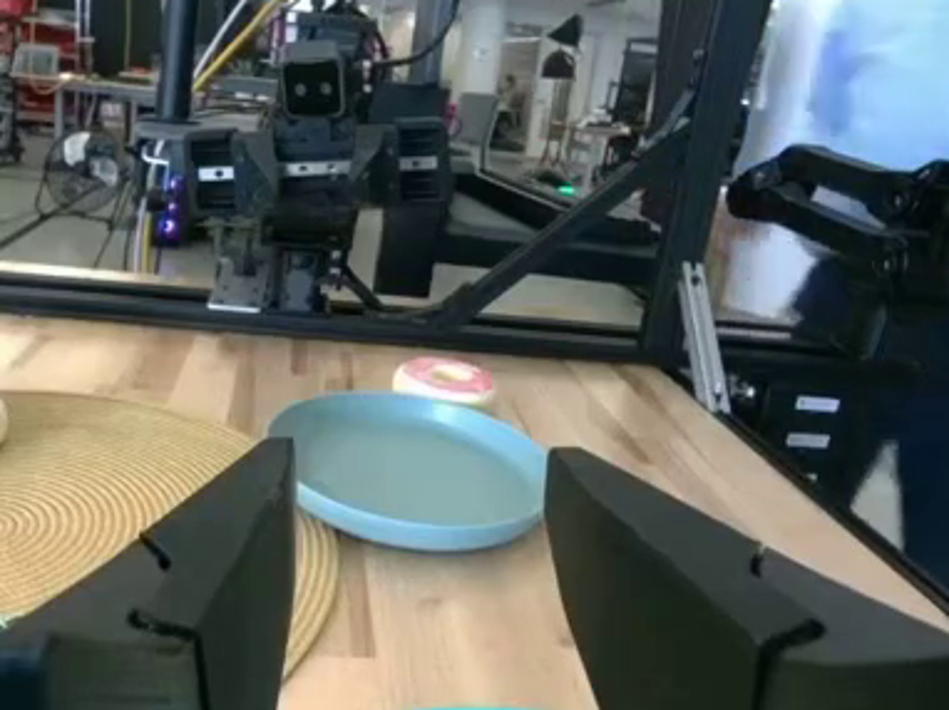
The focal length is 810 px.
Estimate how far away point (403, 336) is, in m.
0.738
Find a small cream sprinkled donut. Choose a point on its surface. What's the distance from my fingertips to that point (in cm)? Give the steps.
Where the fingertips would meet: pixel (434, 476), depth: about 11.0 cm
Small cream sprinkled donut: pixel (455, 381), depth: about 61.5 cm
Ahead = object depth - fingertip depth = 61.5 - 11.0 = 50.5 cm
Right of the fingertips: about 6.3 cm
Down from the fingertips: about 1.5 cm
Total distance = sqrt(ahead^2 + right^2 + down^2) = sqrt(50.5^2 + 6.3^2 + 1.5^2) = 50.9 cm
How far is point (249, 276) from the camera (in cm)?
73.3
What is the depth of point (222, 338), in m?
0.696
